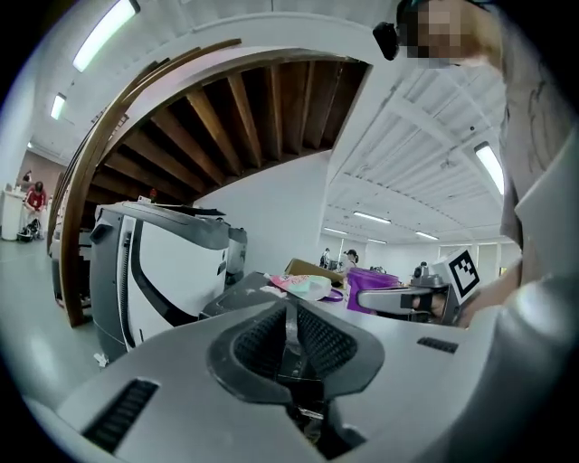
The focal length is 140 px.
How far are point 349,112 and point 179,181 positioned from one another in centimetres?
203.1

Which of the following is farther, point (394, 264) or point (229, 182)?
point (394, 264)

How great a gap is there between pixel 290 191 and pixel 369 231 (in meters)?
4.376

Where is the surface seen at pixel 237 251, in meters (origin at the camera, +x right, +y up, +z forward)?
(-0.470, -0.179, 1.203)

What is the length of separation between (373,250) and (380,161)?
16.123 ft

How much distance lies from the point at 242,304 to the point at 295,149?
5.711 ft

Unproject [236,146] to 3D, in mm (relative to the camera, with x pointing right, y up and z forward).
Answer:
(-534, 884, 1214)

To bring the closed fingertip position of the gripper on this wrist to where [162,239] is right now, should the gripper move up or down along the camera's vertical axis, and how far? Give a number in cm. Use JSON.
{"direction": "up", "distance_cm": 3.0}

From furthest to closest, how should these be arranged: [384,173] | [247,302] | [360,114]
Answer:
1. [384,173]
2. [360,114]
3. [247,302]

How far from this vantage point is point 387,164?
5.666ft

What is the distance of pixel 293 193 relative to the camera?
1635 mm

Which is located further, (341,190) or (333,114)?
(341,190)

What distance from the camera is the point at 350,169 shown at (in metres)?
2.161

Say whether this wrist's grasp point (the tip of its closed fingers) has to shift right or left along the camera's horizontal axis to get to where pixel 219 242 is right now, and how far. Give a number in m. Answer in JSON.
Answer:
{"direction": "left", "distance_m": 0.336}

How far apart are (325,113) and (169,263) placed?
5.417 ft

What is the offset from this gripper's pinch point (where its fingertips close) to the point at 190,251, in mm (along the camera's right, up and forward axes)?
(-361, -17, 318)

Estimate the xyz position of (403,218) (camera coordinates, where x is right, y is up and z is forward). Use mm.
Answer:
(3331, 405, 3274)

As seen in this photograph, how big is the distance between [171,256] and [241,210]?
4.048 ft

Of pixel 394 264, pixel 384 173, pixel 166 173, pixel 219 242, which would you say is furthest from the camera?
pixel 394 264

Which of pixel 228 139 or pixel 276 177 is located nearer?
pixel 228 139

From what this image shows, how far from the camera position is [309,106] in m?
1.035

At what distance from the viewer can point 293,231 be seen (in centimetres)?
161.2

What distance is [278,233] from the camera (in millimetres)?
1573

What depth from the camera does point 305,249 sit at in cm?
162.3

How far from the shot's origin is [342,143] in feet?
4.638

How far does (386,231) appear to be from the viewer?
4269 mm

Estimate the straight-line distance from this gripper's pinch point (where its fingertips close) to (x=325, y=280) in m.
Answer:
0.497
